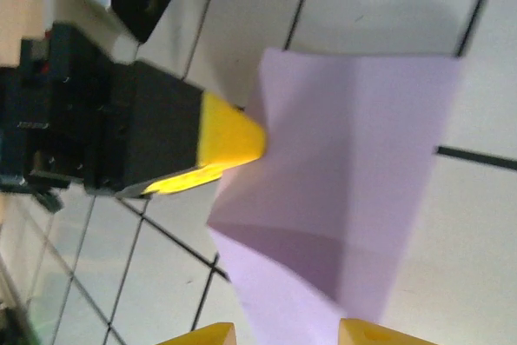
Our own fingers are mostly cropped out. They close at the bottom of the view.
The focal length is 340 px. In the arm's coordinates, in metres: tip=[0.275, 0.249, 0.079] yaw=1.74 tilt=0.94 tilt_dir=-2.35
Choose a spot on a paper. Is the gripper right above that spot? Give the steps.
Paper: at (347, 165)
Where the gripper would land: (386, 323)
Gap right in the picture ≈ -0.010 m
Gap up in the picture ≈ 0.074 m
Picture right, in the arm's axes = (cos(yaw), sin(yaw)) = (cos(1.74), sin(1.74)) = (-0.168, 0.986)
Picture up, in the arm's axes = (-sin(yaw), cos(yaw)) = (-0.986, -0.168)
Move = gap right * picture right + gap up * picture up = -0.010 * (-0.168, 0.986) + 0.074 * (-0.986, -0.168) = (-0.071, -0.022) m
Goal = tip + move = (0.275, 0.249) + (-0.071, -0.022) = (0.204, 0.227) m
Length of the move = sqrt((-0.071)^2 + (-0.022)^2) = 0.074 m
Lined up (within 0.02 m)? 0.074 >= 0.02, so no
